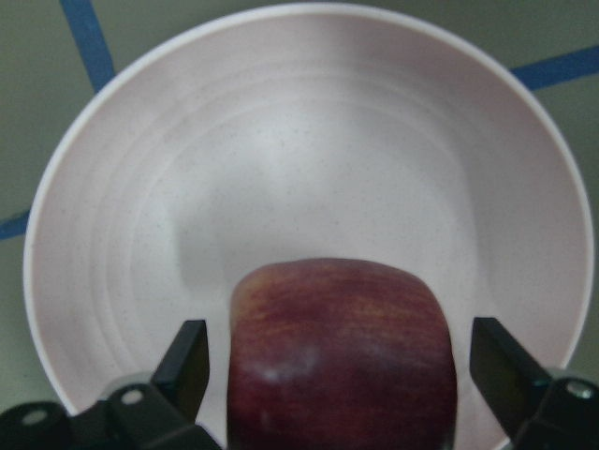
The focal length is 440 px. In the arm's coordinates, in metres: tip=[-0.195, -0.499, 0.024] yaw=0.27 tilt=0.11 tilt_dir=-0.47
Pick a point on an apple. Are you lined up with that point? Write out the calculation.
Apple: at (342, 361)
Going straight down, the gripper lands at: (338, 329)
Gap right in the image: about -0.004 m
Gap up in the image: about 0.015 m (measured parallel to the ground, though from here the point appears below the landing spot)
Image right, in the arm's axes = (cos(yaw), sin(yaw)) = (cos(0.27), sin(0.27)) = (0.964, 0.267)
Image up, in the arm's axes = (-sin(yaw), cos(yaw)) = (-0.267, 0.964)
Move = gap right * image right + gap up * image up = -0.004 * (0.964, 0.267) + 0.015 * (-0.267, 0.964) = (-0.008, 0.013) m
New position = tip + move = (-0.195, -0.499) + (-0.008, 0.013) = (-0.203, -0.486) m
Length of the move = sqrt((-0.008)^2 + 0.013^2) = 0.015 m
Lined up (within 0.02 m)? 0.015 < 0.02, so yes
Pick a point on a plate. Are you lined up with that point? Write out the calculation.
Plate: at (292, 131)
Going straight down, the gripper lands at: (338, 329)
Gap right in the image: about -0.014 m
Gap up in the image: about 0.070 m
Image right, in the arm's axes = (cos(yaw), sin(yaw)) = (cos(0.27), sin(0.27)) = (0.964, 0.267)
Image up, in the arm's axes = (-sin(yaw), cos(yaw)) = (-0.267, 0.964)
Move = gap right * image right + gap up * image up = -0.014 * (0.964, 0.267) + 0.070 * (-0.267, 0.964) = (-0.032, 0.064) m
New position = tip + move = (-0.195, -0.499) + (-0.032, 0.064) = (-0.227, -0.435) m
Length of the move = sqrt((-0.032)^2 + 0.064^2) = 0.072 m
Lined up (within 0.02 m)? 0.072 >= 0.02, so no
